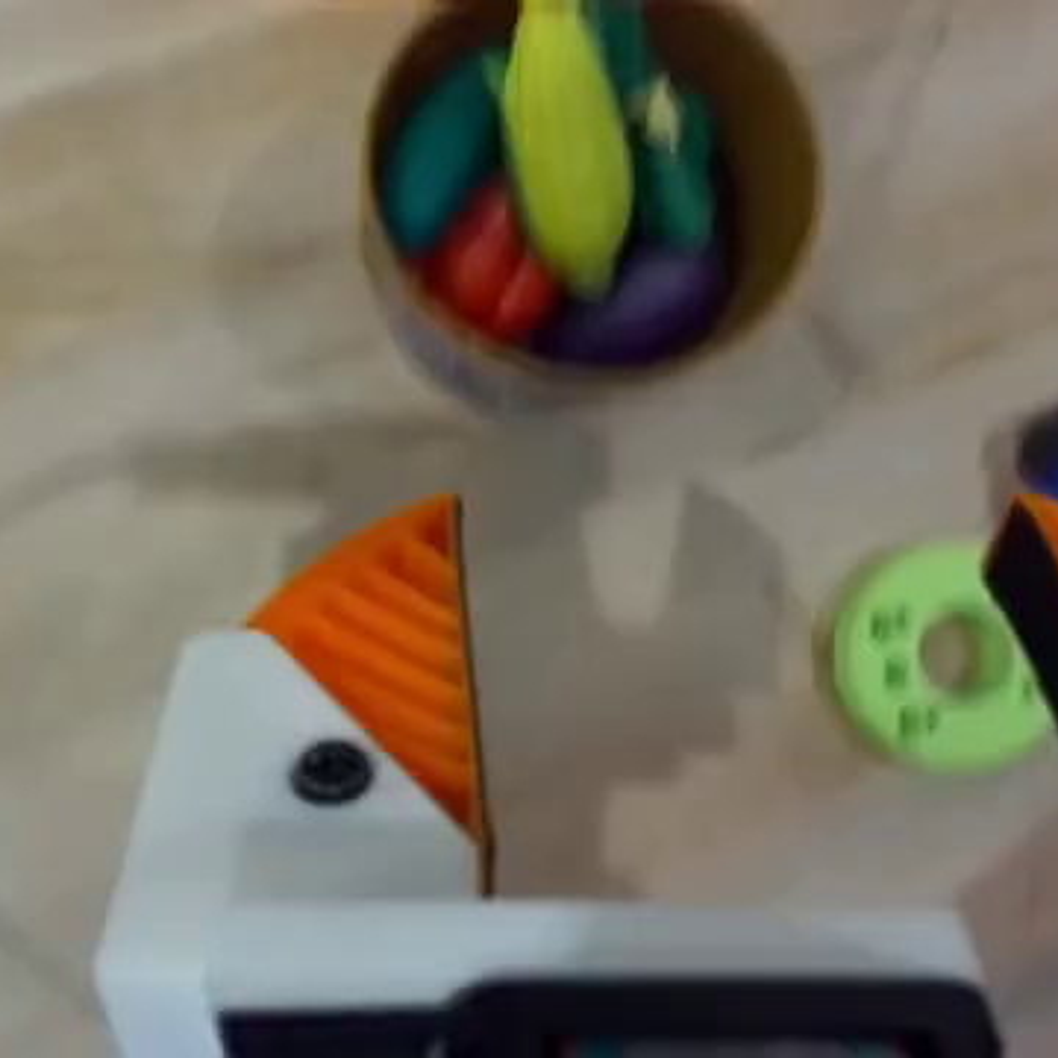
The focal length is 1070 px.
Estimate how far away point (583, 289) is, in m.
0.36
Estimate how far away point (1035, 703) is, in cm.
40.5
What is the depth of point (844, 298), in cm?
44.2
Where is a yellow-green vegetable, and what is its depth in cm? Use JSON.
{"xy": [571, 151], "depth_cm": 32.3}
